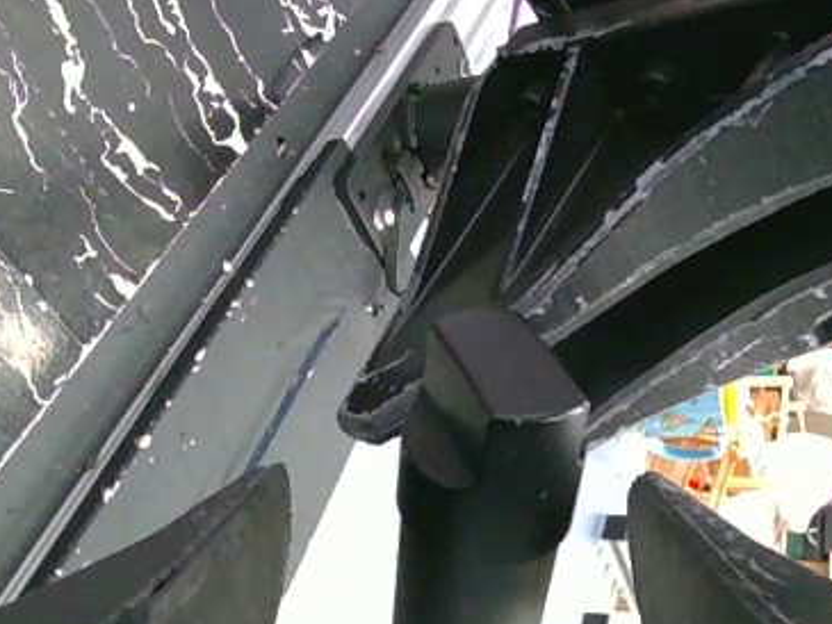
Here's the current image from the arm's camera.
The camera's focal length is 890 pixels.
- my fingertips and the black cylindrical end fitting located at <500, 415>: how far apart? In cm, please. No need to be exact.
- Approximately 5 centimetres
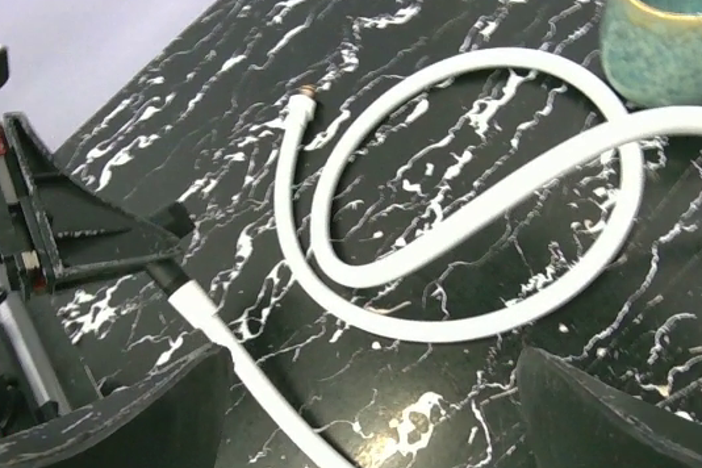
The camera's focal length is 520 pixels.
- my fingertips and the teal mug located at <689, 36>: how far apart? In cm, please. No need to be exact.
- Approximately 29 centimetres
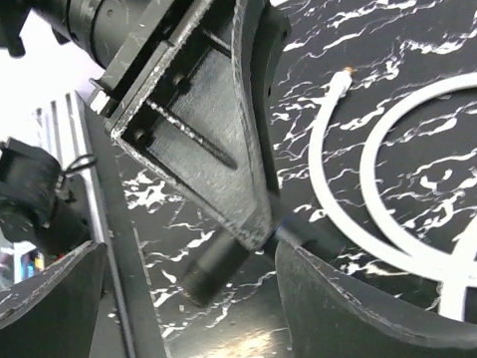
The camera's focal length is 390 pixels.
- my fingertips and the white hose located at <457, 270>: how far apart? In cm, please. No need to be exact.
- Approximately 25 centimetres
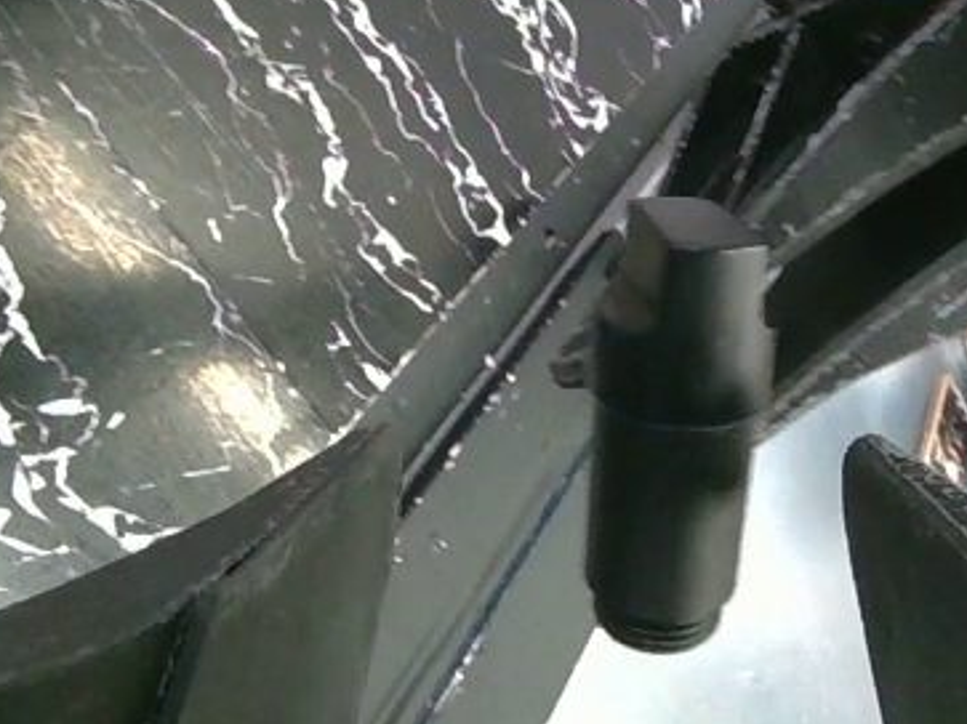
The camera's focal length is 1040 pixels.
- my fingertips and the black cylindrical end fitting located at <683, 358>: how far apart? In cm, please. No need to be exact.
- Approximately 2 centimetres
